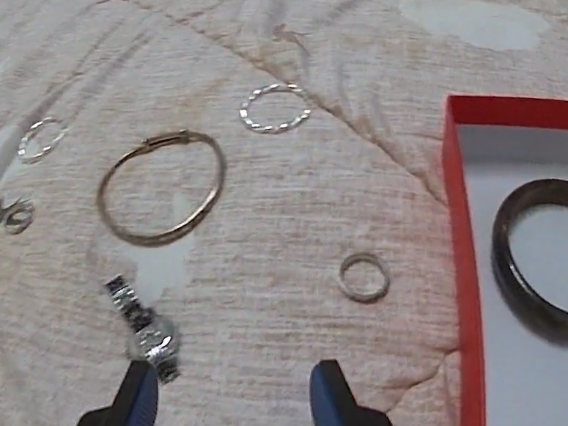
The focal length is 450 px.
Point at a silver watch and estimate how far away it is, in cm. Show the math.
Pixel: (152, 341)
Edge pixels: (127, 346), (156, 313)
Size in the image = sqrt((156 - 127)**2 + (346 - 313)**2) = 44 px
Actual size ~ 1.9 cm
Distance from the camera = focal length * actual size / size in the image = 450 * 1.9 / 44 = 19.4 cm
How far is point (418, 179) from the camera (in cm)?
19.1
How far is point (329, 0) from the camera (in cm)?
29.5
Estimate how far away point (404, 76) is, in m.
0.228
